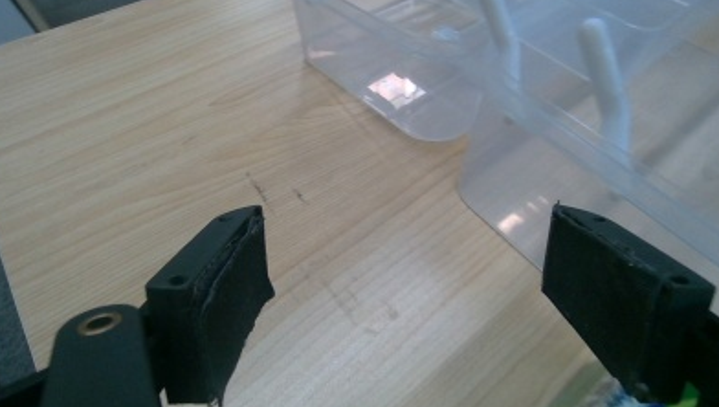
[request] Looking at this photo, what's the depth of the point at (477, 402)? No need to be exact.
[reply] 20 centimetres
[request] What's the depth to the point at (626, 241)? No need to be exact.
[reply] 8 centimetres
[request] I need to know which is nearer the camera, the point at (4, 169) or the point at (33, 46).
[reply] the point at (4, 169)
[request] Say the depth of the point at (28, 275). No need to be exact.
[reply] 24 centimetres
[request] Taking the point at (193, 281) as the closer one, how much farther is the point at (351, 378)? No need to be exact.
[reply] 14 centimetres
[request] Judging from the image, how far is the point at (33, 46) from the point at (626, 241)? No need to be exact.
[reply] 48 centimetres
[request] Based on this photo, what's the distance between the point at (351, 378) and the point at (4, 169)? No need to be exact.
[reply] 29 centimetres
